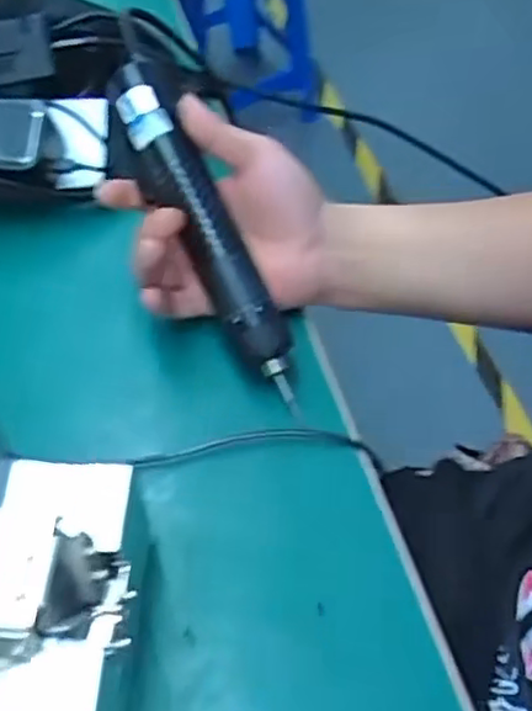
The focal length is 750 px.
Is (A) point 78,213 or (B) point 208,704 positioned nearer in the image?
(B) point 208,704

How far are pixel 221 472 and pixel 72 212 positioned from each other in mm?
230

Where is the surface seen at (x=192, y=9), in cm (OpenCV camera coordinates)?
(-16.4, -77.3, 161.3)

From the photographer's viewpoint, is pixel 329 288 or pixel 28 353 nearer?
pixel 329 288

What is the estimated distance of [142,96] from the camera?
1.416 feet

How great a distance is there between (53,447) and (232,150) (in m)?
0.302

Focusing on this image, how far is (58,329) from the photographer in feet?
1.892

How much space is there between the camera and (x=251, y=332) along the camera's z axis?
41.6cm

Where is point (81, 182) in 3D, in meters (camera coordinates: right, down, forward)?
(-0.134, -0.125, 0.524)

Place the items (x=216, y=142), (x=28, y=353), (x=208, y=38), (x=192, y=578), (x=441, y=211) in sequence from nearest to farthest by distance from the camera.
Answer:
(x=192, y=578) < (x=216, y=142) < (x=441, y=211) < (x=28, y=353) < (x=208, y=38)

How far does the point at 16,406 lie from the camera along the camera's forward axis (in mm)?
594

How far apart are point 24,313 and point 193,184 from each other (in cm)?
21.5

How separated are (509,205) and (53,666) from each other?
37.1 centimetres

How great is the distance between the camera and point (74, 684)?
278 millimetres

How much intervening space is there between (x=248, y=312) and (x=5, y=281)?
0.789 feet

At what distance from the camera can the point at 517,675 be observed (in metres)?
0.402

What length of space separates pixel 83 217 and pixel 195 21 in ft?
4.331

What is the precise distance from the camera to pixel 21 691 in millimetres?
273

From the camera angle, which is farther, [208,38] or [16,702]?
[208,38]

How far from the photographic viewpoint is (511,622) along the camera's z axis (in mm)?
417

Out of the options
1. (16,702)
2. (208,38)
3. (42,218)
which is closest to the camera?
(16,702)

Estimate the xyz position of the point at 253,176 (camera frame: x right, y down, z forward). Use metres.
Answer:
(-0.008, -0.106, 0.439)

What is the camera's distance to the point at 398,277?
1.510 ft
